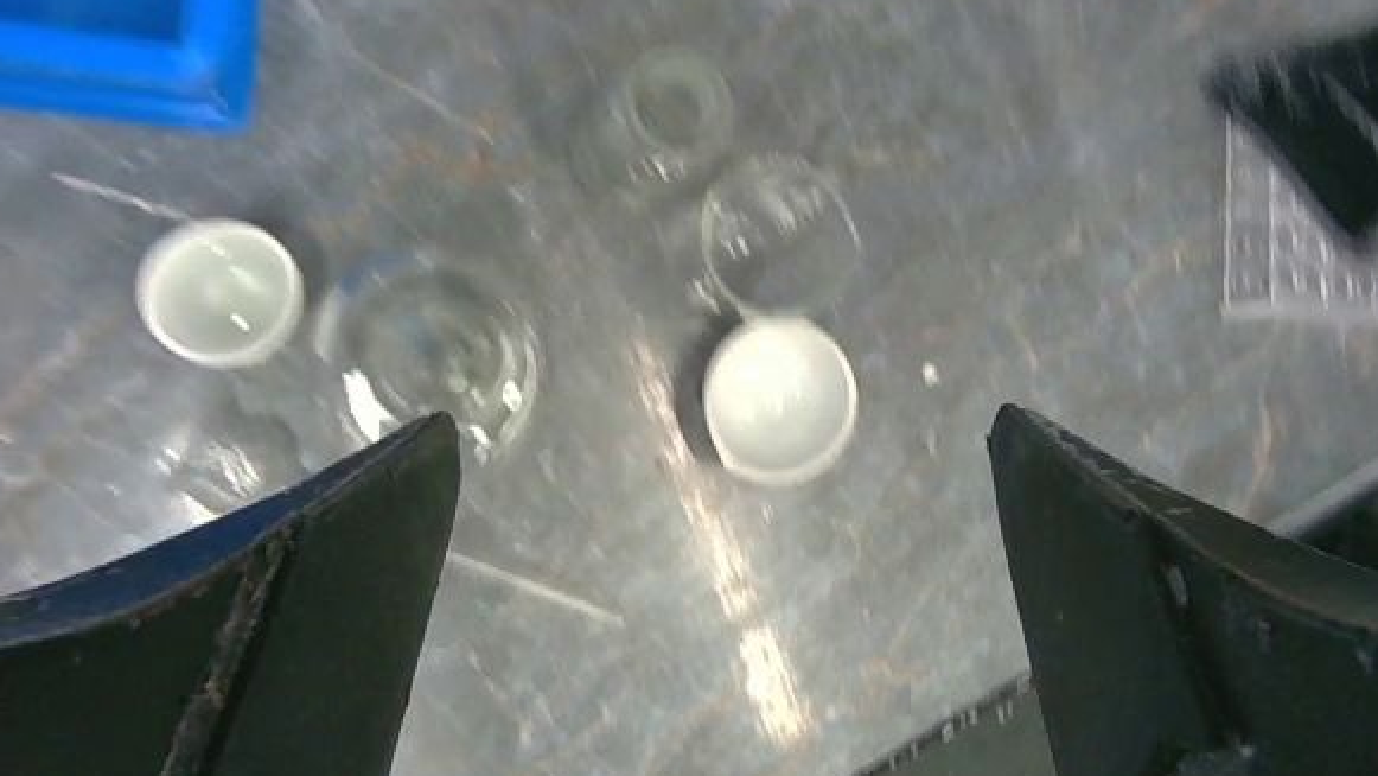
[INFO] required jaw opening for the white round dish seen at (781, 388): 6 cm
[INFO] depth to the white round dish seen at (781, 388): 38 cm
